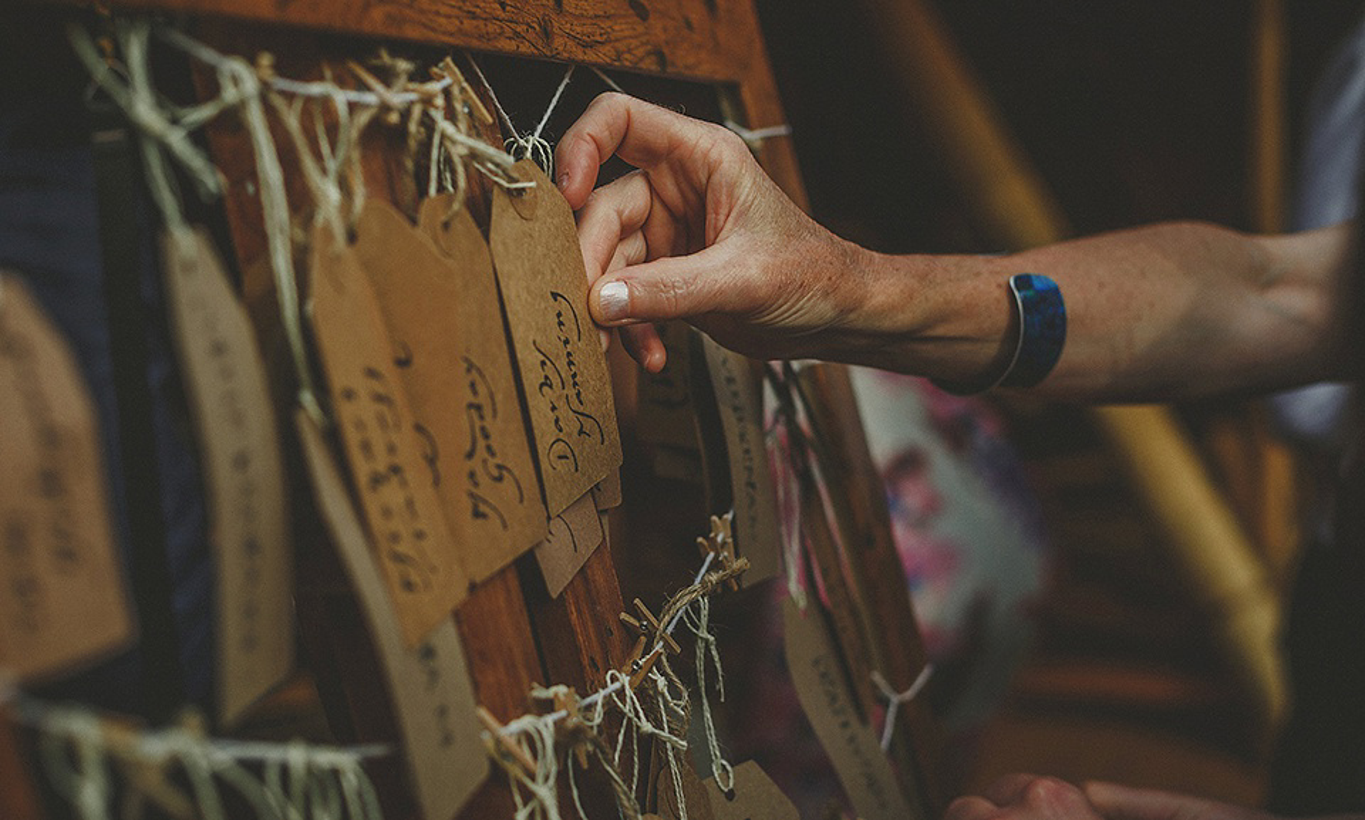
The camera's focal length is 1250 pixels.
Which is at a greater distance from the camera, the spot at (498,608) or the brown paper luggage tag at (233,471)?
[A] the spot at (498,608) [B] the brown paper luggage tag at (233,471)
[A]
Please tell me the depth of the spot at (108,63) as seen from the camera.
[A] 13 inches [B] 39 inches [C] 22 inches [D] 8 inches
[A]
how far away is the spot at (50,640) from the camera in this shot
[A] 8 inches [B] 5 inches [C] 17 inches [D] 12 inches
[D]
how about the spot at (70,458), is it farther than 7 inches from the camera
[A] Yes [B] No
[A]
The brown paper luggage tag at (233,471) is how far from the spot at (50,640)?
[A] 4 inches [B] 2 inches [C] 9 inches [D] 17 inches
[B]
